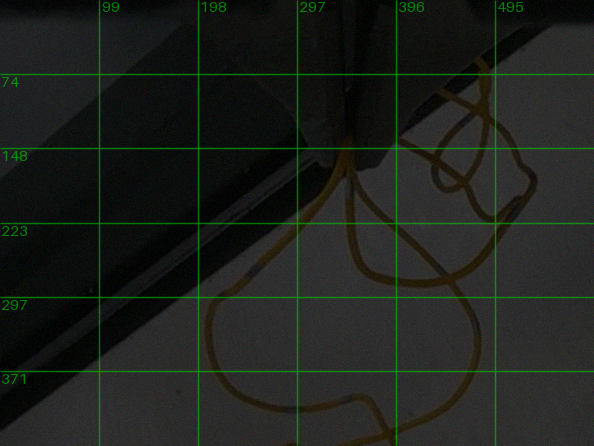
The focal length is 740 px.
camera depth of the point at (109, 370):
31.6 cm.
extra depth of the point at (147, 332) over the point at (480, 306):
8.9 cm.
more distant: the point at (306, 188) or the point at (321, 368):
The point at (306, 188).
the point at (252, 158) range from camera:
32.2 cm.
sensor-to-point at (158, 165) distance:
36.0 cm.
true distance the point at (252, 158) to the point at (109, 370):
10.9 cm.
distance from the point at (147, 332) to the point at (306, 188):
9.1 cm.
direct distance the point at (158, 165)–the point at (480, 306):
19.1 cm.
